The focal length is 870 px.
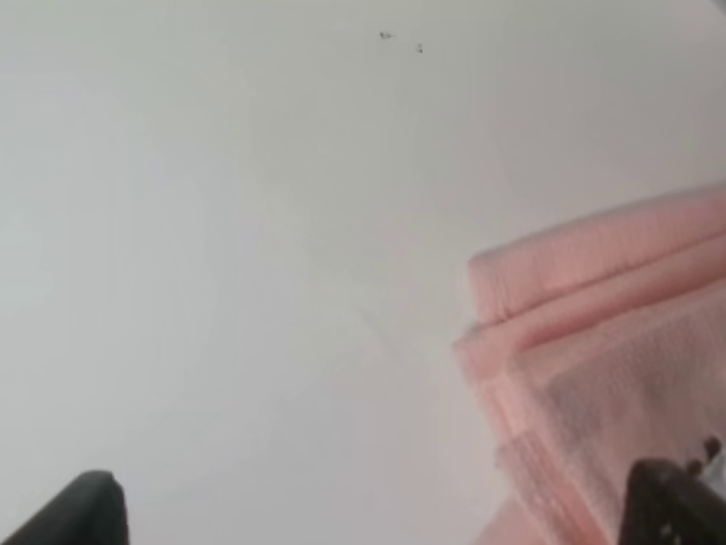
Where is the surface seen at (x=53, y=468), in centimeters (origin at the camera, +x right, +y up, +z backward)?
(-8.4, -5.3, -23.5)

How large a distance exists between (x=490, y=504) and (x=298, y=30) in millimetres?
128

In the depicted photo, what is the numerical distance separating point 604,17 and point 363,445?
0.387 ft

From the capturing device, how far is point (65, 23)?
20.6 cm

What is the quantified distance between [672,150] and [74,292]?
0.149 meters

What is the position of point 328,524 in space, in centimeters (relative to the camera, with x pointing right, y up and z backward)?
(-0.9, -6.7, -23.2)

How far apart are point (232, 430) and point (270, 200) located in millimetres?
62

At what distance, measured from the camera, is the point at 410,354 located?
22.0 cm

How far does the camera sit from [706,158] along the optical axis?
20.4cm

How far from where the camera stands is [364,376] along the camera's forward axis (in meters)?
0.222

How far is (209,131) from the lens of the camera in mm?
209

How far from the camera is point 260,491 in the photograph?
0.760 ft

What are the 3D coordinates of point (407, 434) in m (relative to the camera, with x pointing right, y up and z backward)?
(0.011, -0.042, -0.225)

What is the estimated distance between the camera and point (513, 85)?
20.3 cm

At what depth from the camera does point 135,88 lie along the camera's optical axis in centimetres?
20.8

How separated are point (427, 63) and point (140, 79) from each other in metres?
0.068

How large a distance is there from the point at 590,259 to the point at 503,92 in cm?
4.7

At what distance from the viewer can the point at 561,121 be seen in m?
0.204
